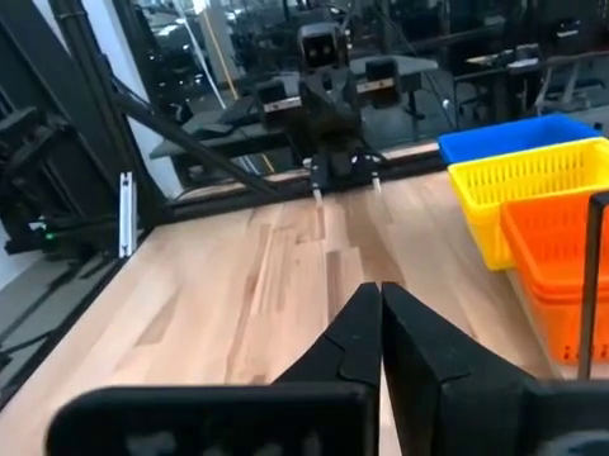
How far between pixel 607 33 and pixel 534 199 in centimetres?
249.8

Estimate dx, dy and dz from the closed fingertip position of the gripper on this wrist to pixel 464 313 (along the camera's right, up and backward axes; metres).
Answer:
(0.132, -0.062, -0.269)

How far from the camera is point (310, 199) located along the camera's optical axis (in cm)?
74.3

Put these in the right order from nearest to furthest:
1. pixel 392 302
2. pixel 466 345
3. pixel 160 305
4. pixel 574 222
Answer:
pixel 466 345 < pixel 392 302 < pixel 574 222 < pixel 160 305

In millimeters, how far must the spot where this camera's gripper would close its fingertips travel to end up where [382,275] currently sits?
371

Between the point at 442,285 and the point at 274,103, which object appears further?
the point at 274,103

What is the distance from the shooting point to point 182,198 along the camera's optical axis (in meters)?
0.906

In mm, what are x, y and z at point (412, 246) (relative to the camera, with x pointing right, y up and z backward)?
(138, -23, -510)

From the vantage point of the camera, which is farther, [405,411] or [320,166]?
[320,166]

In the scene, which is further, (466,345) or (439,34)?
(439,34)

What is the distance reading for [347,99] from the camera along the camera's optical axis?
0.515 m

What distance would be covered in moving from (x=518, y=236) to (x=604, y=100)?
3.596 metres

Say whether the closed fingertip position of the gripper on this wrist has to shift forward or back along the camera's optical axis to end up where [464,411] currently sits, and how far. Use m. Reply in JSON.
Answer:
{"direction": "back", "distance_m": 0.059}

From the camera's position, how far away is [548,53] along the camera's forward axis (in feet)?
7.103

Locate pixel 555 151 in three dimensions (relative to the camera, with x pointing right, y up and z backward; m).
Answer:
(0.258, 0.079, -0.400)

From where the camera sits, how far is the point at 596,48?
6.856ft

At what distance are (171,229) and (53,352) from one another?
31.4 cm

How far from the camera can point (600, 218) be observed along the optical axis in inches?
6.33

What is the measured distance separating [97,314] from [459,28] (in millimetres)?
3530

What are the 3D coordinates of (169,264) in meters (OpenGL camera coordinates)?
(-0.198, -0.054, -0.626)

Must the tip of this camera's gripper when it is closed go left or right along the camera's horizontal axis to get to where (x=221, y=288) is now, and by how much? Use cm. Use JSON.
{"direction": "left", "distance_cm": 12.3}

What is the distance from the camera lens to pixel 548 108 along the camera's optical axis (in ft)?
9.893

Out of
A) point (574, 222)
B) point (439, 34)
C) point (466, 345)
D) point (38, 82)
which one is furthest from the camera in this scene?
point (439, 34)

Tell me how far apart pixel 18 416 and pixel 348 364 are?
0.455m

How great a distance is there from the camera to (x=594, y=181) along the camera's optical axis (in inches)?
15.57

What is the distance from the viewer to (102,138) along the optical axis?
28.44 inches

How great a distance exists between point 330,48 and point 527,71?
240.4cm
